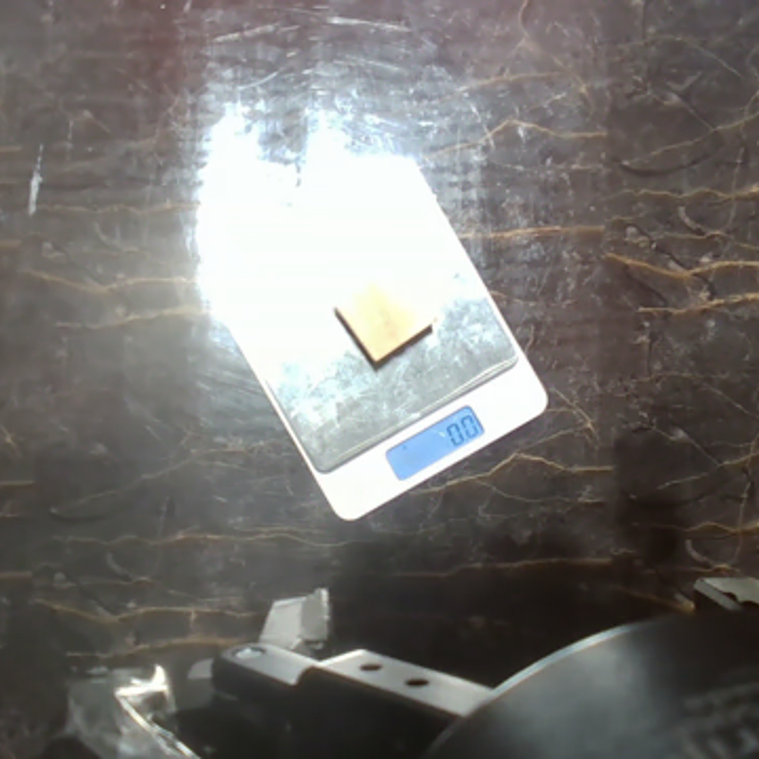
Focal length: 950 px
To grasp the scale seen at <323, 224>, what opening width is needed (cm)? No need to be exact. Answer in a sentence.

The breadth of the scale seen at <323, 224> is about 11 cm.

